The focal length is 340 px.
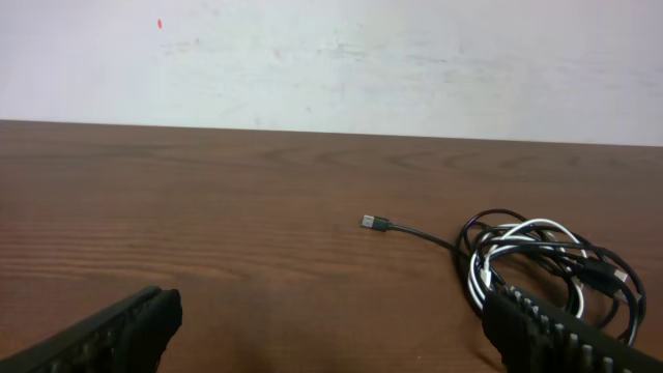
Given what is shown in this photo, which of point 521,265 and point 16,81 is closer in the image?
point 521,265

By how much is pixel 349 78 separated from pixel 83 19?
1.320 ft

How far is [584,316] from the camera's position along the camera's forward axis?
1.013 feet

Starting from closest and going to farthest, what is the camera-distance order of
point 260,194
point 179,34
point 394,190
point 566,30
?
point 260,194
point 394,190
point 179,34
point 566,30

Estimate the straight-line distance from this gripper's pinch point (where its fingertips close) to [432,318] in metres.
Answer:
0.231

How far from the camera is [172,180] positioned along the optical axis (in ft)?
1.442

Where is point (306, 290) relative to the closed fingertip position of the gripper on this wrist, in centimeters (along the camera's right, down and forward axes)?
(-2.5, 6.1, 21.2)

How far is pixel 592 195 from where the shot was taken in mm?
503

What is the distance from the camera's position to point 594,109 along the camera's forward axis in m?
0.638

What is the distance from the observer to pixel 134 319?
0.073m

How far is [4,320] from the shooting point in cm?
25.8

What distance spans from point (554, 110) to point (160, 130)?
71.5 cm

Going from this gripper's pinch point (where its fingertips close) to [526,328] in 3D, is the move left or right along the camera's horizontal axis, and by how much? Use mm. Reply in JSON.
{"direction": "right", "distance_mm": 44}

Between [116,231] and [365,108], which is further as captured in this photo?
[365,108]

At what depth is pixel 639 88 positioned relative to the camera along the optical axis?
0.626 metres

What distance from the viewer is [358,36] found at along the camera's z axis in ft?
1.735

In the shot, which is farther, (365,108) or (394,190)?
(365,108)

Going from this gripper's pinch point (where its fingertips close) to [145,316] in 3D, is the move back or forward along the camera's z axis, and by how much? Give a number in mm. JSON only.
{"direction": "back", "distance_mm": 19}

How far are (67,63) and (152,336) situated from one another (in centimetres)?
61.0

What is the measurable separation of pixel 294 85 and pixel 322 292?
36.9 centimetres

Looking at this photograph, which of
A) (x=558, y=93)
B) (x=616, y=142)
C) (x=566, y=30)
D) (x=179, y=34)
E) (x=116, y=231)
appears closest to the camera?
(x=116, y=231)

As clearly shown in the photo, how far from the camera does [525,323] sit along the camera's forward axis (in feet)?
0.245

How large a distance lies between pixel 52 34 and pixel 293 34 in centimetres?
35.4

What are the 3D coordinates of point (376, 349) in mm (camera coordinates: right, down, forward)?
(33, 128, 264)

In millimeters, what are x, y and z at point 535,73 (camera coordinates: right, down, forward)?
(354, -201, 588)

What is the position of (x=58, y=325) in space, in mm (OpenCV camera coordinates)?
(-213, 107, 257)
